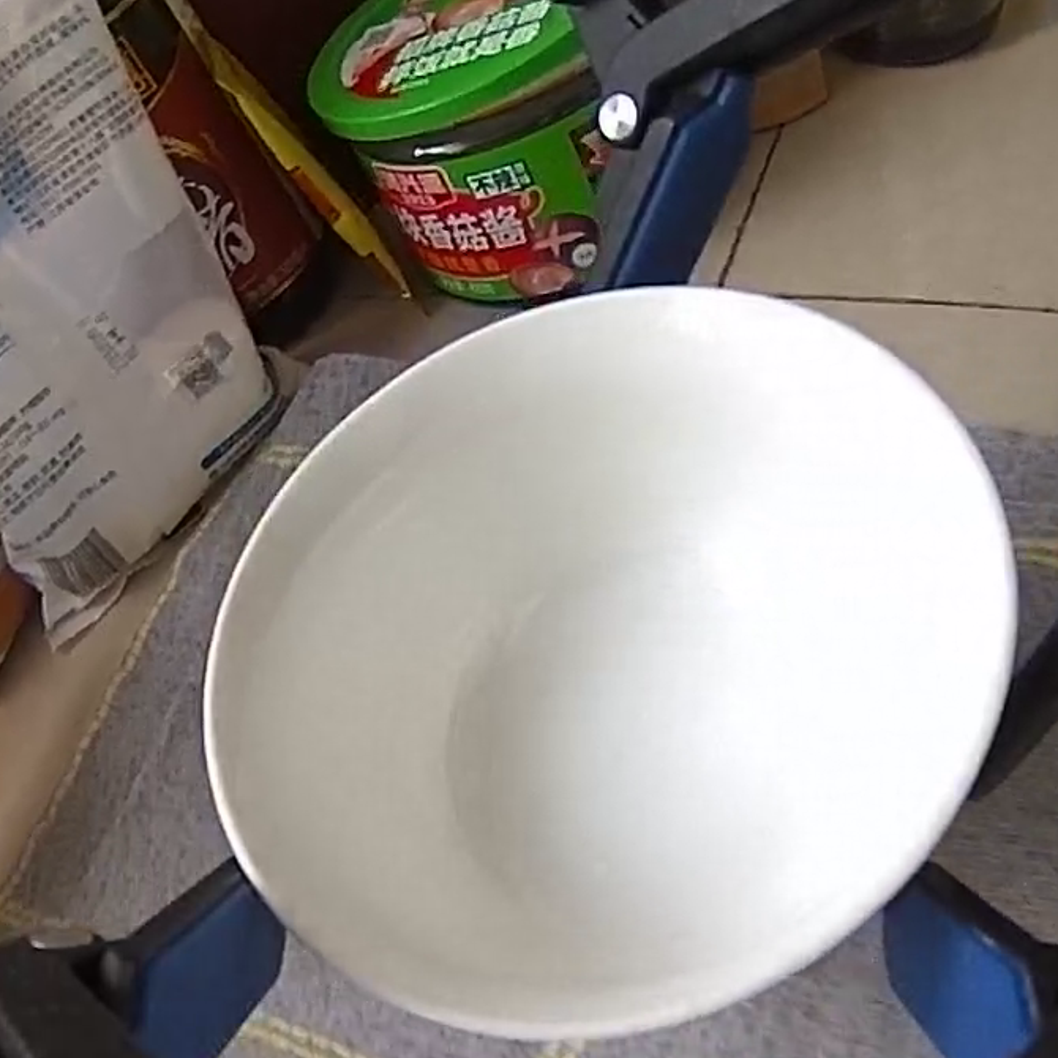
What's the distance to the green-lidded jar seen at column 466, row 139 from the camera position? Roughly 0.297 m.
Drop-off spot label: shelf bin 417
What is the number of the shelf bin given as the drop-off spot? The drop-off spot is shelf bin 417.
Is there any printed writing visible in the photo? Yes, there is.
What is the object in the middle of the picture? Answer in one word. Bowl
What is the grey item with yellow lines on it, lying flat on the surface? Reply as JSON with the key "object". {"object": "cloth"}
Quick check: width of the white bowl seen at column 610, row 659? Roughly 0.103 m.
